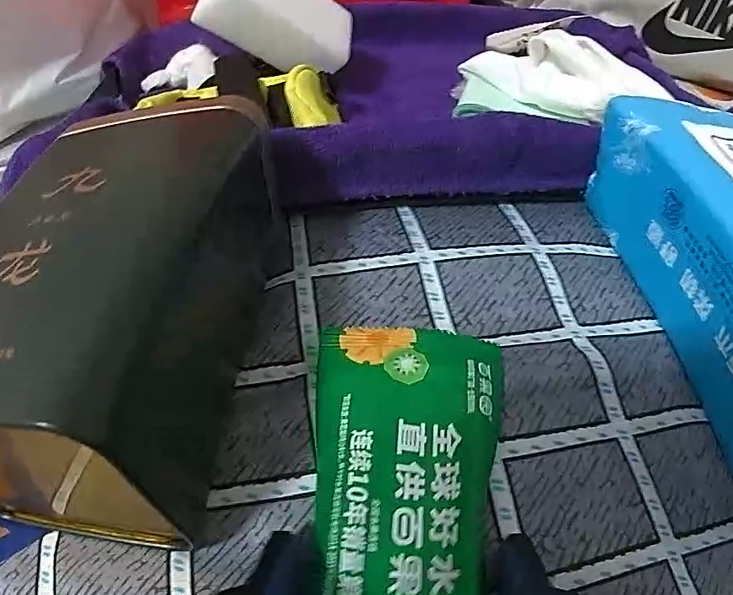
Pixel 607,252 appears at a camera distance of 7.5 inches.
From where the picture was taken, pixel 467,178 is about 7.7 inches away.
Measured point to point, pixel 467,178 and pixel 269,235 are 3.1 inches apart.
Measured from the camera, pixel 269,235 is 6.7 inches away.
